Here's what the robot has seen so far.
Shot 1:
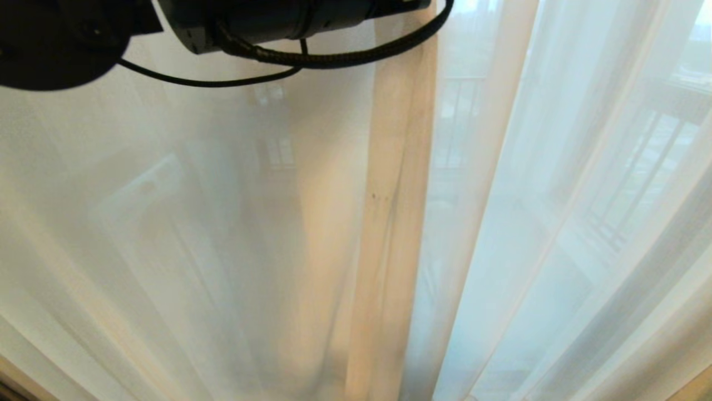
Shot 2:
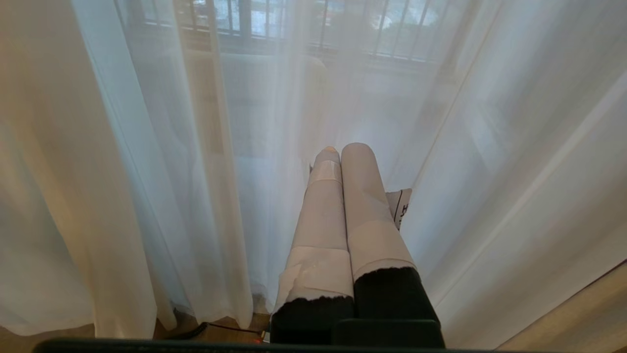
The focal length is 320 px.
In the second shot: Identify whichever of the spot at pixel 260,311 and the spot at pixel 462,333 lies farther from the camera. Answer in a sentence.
Looking at the spot at pixel 260,311 and the spot at pixel 462,333, the one further back is the spot at pixel 260,311.
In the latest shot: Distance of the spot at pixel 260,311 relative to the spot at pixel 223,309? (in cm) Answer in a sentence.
A straight line from the spot at pixel 223,309 to the spot at pixel 260,311 would be 12.8 centimetres long.
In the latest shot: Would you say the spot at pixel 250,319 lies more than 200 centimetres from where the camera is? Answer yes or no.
no
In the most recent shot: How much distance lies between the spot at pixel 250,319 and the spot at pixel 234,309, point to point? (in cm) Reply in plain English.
Straight-line distance, the spot at pixel 250,319 to the spot at pixel 234,309: 6.6 centimetres.
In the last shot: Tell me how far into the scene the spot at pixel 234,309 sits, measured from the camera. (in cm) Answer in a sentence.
The estimated depth of the spot at pixel 234,309 from the camera is 101.1 centimetres.
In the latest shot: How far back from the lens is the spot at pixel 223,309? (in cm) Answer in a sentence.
The spot at pixel 223,309 is at a depth of 102.1 centimetres.
